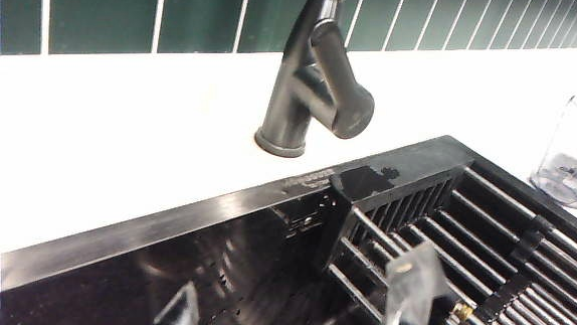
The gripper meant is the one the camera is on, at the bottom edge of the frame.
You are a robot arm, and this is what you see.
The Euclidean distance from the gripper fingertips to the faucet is 265mm.
